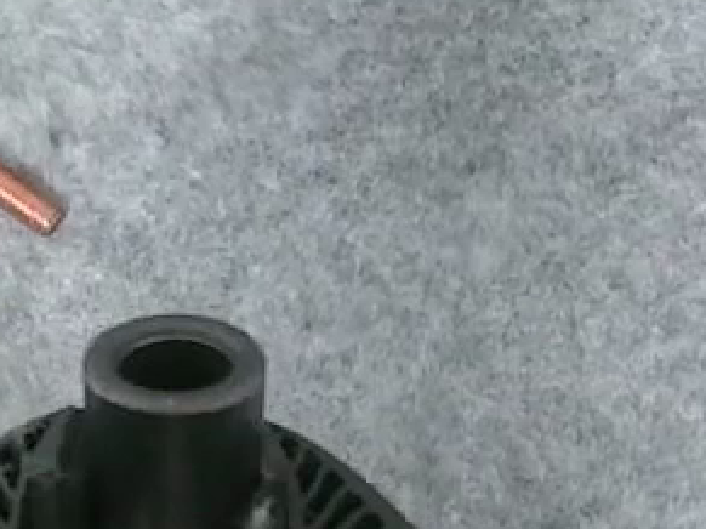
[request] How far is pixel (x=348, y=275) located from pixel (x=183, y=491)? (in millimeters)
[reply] 166
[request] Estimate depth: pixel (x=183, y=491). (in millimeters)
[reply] 118
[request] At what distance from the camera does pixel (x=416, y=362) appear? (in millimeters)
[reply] 279
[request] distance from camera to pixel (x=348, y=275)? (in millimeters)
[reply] 281
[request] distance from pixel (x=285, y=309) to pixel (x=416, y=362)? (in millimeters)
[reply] 36
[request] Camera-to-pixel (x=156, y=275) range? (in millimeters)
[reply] 280
